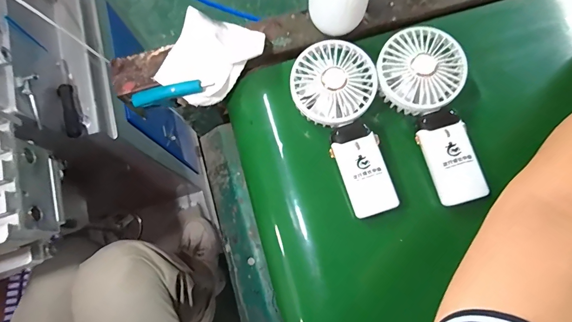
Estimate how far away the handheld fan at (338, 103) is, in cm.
34.6
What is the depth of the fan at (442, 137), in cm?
34.7
